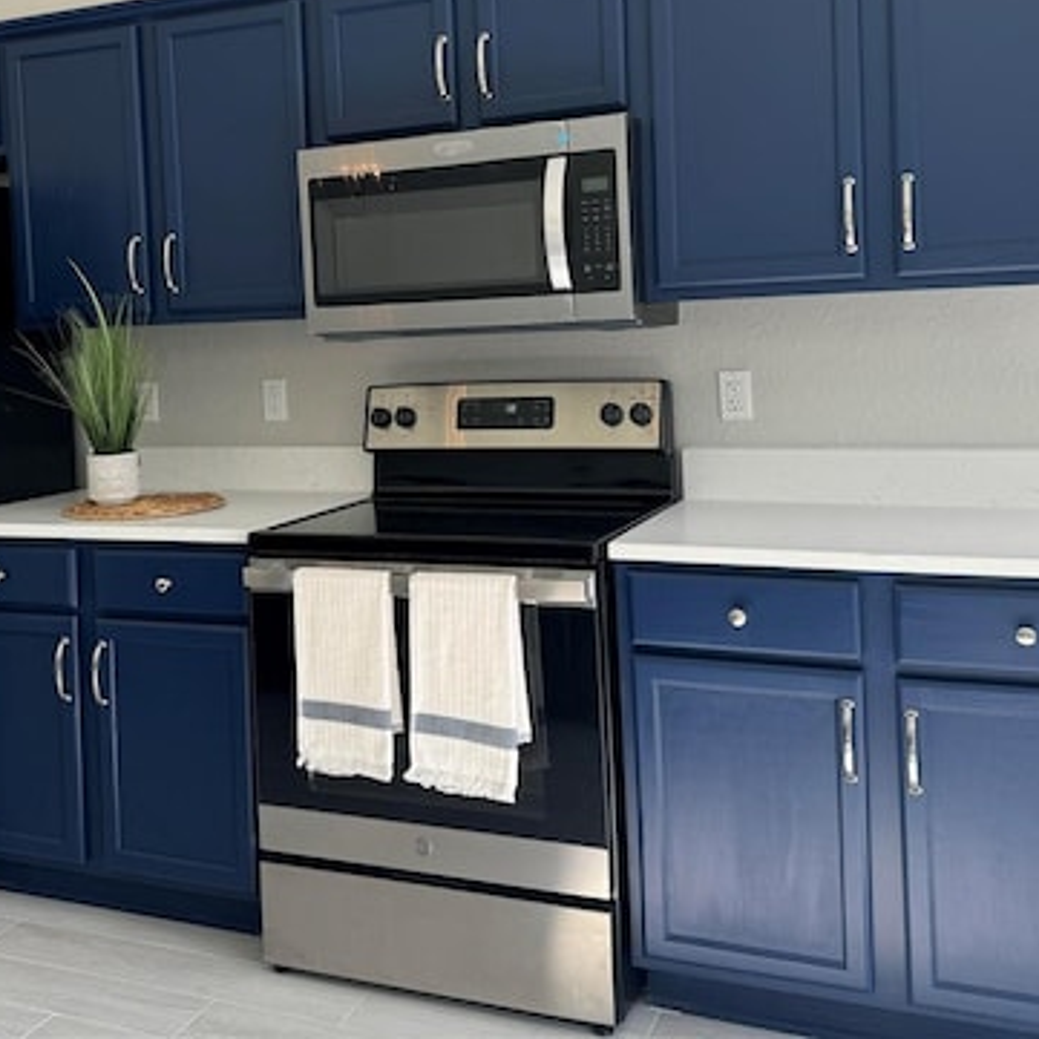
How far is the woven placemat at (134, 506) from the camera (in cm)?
302.0
